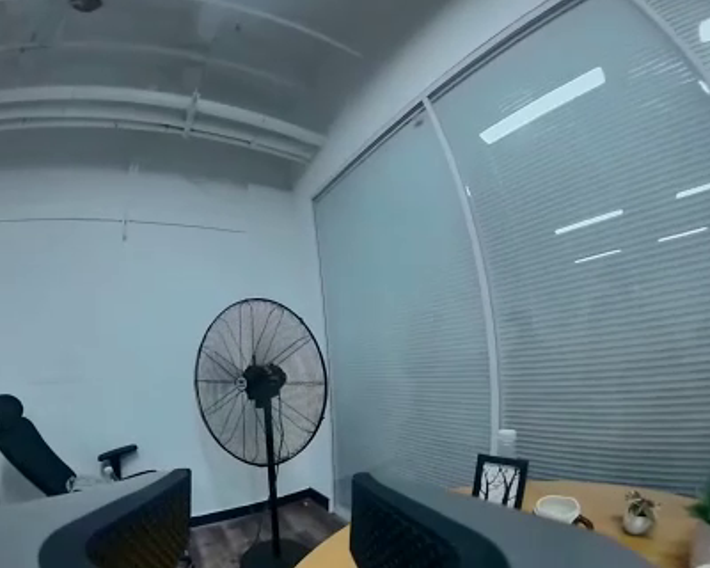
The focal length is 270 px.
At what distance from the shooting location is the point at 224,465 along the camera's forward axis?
4.145ft

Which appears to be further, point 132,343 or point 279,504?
point 279,504

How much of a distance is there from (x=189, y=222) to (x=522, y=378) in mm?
2004

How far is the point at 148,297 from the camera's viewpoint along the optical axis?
4.230 ft

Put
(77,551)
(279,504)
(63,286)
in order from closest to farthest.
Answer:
(77,551)
(63,286)
(279,504)

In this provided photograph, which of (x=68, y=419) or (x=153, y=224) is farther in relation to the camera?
(x=153, y=224)

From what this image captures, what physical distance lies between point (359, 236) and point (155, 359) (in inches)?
55.64

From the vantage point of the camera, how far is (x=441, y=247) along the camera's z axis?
1.248 meters

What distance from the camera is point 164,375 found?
1.208 m

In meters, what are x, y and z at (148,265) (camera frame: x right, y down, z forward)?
(-1.239, -0.174, 1.346)

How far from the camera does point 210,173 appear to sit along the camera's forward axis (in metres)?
1.837

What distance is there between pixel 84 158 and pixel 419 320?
7.759 feet

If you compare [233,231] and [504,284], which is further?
[233,231]

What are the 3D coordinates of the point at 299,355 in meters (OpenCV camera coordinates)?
(-0.231, 0.304, 1.098)

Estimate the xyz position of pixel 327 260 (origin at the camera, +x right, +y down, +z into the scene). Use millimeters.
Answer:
(-182, -165, 1856)

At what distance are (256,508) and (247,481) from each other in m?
0.230

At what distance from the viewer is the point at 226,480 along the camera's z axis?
124.1cm

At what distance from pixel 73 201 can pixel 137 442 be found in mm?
1615

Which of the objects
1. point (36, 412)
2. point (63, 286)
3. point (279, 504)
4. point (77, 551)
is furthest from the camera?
point (279, 504)

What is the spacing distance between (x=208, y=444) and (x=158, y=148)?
2.167m

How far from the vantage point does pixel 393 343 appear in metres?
1.374

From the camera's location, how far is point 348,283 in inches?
66.03

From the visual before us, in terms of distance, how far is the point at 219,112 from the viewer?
1445 millimetres
